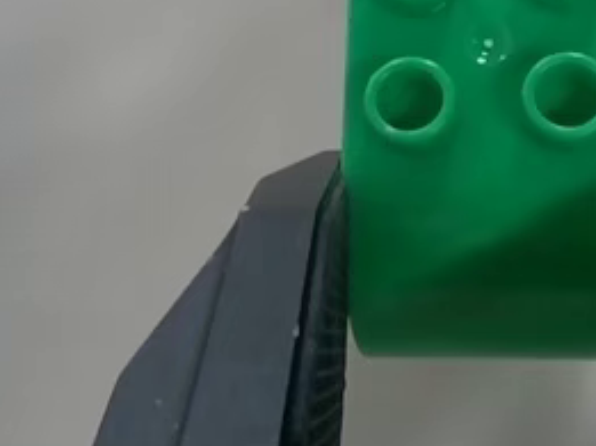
Is the camera closer to the spot at (x=268, y=282) than to the spot at (x=371, y=344)? -> Yep
I want to know how far the spot at (x=371, y=76) is from the camera. Tell me briefly. -> Close to 8.9 centimeters.
Camera distance of the block at (x=494, y=108)? Tell me briefly. -> 8.6 centimeters from the camera.
Tell me how far into the scene the spot at (x=530, y=337) sits, measured from the camera. Answer in a sentence. -> Its depth is about 8.7 centimeters.
Depth to the spot at (x=279, y=328), please. Tell me briefly. -> 6.7 centimeters.
Depth to the spot at (x=352, y=190), please. Tell me briefly. -> 8.8 centimeters.
Estimate the distance between the camera and the spot at (x=302, y=165). Answer in a sentence. -> The camera is 8.9 centimeters from the spot at (x=302, y=165).
